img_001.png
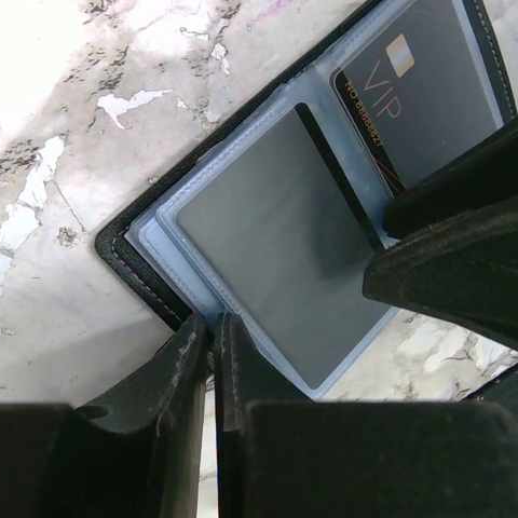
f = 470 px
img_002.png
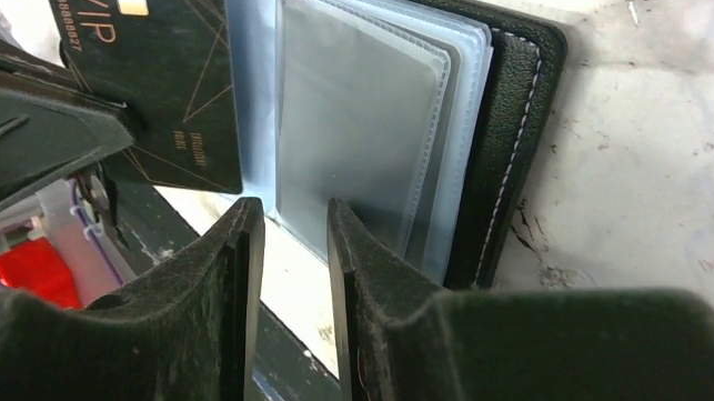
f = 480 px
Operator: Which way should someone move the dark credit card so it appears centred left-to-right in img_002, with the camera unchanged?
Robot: right
